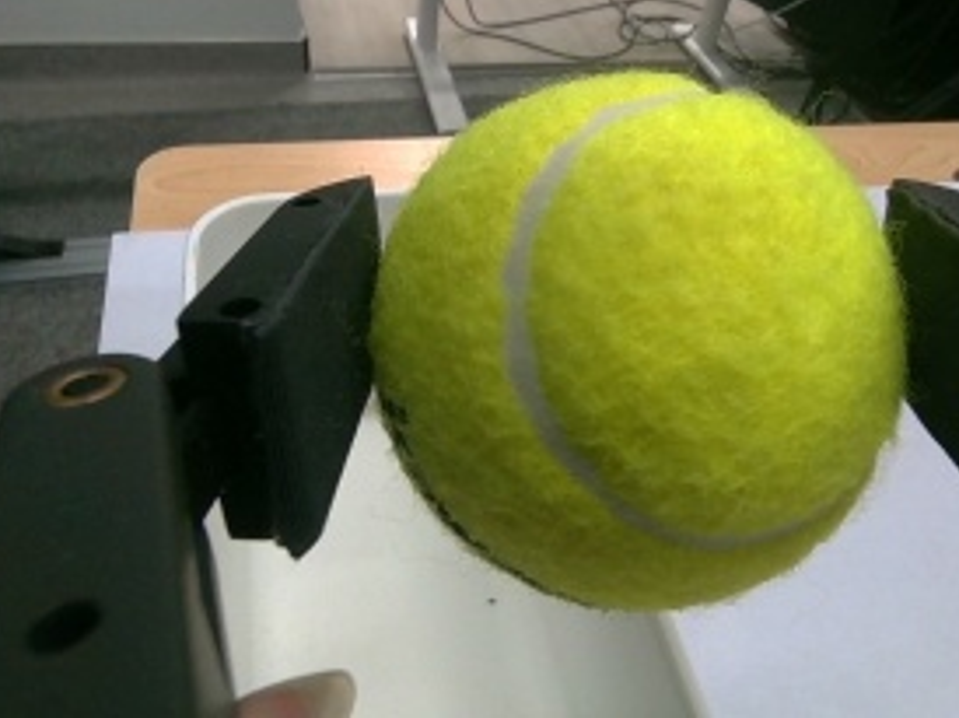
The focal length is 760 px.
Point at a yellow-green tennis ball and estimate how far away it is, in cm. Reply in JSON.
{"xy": [638, 348], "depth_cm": 7.8}
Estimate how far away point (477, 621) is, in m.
0.245
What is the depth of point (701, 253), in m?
0.079
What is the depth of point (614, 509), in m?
0.081
